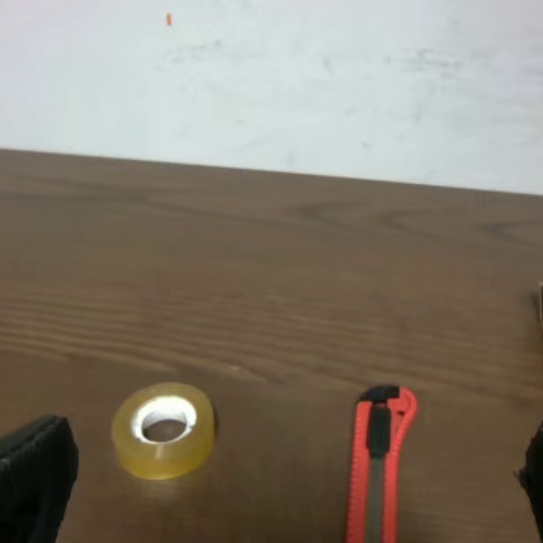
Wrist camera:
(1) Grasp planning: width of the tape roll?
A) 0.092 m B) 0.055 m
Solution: B) 0.055 m
